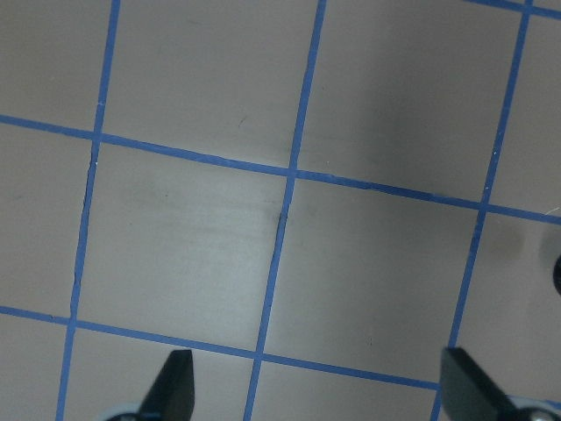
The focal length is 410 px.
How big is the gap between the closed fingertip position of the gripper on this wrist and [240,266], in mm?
358

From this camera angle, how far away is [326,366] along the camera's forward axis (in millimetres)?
525

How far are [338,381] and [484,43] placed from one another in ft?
1.503

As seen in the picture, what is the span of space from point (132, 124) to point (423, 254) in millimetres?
395

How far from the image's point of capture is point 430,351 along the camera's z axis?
52.3 cm

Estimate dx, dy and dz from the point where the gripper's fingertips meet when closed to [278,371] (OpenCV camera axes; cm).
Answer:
(-2.0, 15.1, 36.6)

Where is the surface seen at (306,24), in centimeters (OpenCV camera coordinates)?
(2.6, -22.0, 48.3)

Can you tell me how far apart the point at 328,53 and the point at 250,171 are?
0.170 m

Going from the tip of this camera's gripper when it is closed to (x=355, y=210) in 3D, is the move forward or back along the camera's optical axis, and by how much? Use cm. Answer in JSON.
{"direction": "forward", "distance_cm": 34.5}

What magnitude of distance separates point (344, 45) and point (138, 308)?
0.414 m

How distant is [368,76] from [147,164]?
0.290 m

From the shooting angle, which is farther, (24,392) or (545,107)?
(24,392)

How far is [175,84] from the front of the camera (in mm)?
490

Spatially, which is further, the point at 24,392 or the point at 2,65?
the point at 24,392

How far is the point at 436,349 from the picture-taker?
523mm

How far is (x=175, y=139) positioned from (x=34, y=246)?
0.225 metres

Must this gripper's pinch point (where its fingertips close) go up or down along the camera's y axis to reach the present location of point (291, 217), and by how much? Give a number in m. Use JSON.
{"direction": "up", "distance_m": 0.049}

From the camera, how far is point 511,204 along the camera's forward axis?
504mm

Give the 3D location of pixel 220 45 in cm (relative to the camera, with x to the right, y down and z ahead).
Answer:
(-7.7, -19.7, 48.5)

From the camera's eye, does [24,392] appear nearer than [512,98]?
No

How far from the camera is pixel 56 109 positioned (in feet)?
1.617

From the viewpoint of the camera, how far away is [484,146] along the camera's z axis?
19.59 inches

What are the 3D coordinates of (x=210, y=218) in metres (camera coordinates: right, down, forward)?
(-0.092, 0.011, 0.506)

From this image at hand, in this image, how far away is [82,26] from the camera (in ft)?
1.586

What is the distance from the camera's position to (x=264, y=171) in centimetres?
50.1
